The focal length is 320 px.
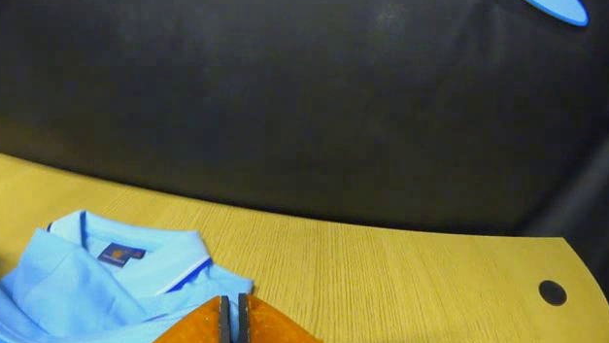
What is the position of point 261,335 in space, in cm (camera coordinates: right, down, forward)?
(-1.3, 7.1, 10.2)

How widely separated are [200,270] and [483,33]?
0.412 meters

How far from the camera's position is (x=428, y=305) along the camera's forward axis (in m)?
0.265

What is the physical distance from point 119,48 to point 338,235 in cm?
35.1

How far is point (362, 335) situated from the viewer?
0.735ft

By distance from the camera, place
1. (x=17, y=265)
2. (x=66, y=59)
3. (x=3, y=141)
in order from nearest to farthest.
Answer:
(x=17, y=265) < (x=66, y=59) < (x=3, y=141)

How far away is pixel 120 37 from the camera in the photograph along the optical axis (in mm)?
268

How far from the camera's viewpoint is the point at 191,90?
0.306 m

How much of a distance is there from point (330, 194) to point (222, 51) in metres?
0.220

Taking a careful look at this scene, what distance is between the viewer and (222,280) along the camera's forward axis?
256mm

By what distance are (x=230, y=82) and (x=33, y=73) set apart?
0.273 meters

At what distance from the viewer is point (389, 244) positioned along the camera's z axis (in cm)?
35.7

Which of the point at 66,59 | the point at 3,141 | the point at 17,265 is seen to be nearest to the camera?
the point at 17,265

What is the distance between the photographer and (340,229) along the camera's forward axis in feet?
1.219

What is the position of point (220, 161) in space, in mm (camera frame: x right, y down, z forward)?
(-96, -13, 350)

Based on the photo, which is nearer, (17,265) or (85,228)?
(17,265)

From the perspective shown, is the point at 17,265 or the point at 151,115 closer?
the point at 17,265

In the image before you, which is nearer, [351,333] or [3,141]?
[351,333]

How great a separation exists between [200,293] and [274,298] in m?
0.064

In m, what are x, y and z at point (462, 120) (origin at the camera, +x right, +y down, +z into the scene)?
(0.188, -0.062, 0.326)

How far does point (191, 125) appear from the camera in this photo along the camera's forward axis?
32.7 centimetres

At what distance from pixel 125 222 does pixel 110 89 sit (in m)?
0.179

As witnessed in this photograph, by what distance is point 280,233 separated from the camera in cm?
34.5
